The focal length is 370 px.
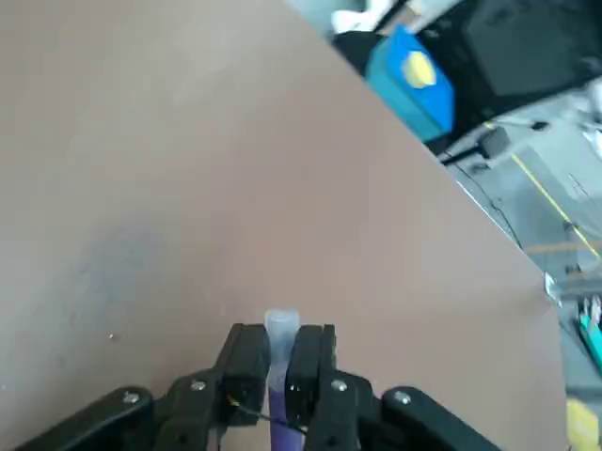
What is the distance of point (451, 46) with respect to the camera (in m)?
1.29

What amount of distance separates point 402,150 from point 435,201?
0.11 meters

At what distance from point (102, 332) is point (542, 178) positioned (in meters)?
3.43

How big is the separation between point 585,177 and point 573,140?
1.029ft

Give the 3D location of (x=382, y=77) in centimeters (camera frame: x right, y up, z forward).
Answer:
(23.7, 45.9, 109.4)

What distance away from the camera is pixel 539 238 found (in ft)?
8.99

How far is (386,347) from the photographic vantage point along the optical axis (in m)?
0.51

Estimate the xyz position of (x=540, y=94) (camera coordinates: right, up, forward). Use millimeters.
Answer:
(810, 463, 1235)

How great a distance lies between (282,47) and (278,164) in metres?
0.20

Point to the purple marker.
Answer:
(280, 330)

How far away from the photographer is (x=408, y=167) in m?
0.65

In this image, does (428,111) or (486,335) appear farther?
(428,111)

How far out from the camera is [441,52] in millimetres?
1315

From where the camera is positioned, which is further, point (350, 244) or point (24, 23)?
point (350, 244)

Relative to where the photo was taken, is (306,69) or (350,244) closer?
(350,244)

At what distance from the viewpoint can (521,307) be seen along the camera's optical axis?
75.8 centimetres

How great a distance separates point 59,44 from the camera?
14.27 inches

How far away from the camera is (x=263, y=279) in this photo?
42.4 centimetres
